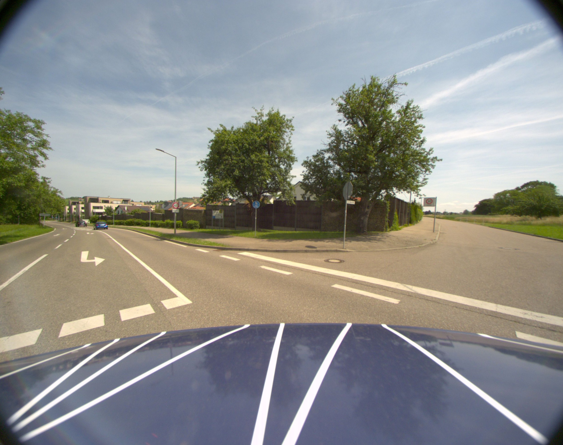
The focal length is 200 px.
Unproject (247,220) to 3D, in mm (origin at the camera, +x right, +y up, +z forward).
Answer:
(-4575, 577, 25635)

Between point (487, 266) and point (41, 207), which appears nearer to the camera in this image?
point (487, 266)

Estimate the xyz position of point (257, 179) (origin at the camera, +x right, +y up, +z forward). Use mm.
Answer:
(-2004, 3574, 15519)

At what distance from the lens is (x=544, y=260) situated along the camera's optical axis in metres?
8.87

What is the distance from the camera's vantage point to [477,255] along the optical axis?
394 inches

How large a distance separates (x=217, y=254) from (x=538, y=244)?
72.8ft

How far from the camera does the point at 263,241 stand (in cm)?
1366

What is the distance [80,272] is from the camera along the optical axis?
6.60 metres

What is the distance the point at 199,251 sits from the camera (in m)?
11.4

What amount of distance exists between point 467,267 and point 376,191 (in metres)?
7.19

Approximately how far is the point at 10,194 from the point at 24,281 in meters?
18.7

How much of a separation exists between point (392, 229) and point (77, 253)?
74.7 feet

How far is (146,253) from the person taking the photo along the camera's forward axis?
10541mm

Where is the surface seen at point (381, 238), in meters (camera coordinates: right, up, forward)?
(7.13, -0.99, 14.32)

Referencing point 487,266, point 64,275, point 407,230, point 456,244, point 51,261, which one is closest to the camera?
point 64,275

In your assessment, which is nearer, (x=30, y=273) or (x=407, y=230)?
(x=30, y=273)

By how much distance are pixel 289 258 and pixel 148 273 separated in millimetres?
5440

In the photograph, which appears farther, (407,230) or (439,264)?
(407,230)

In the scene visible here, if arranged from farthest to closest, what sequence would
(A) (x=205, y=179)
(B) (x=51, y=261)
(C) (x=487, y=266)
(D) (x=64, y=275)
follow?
(A) (x=205, y=179)
(B) (x=51, y=261)
(C) (x=487, y=266)
(D) (x=64, y=275)

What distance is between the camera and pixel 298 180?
2008cm

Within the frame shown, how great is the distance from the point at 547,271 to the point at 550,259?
3.52m

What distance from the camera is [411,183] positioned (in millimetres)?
11830

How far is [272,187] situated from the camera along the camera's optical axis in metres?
20.7
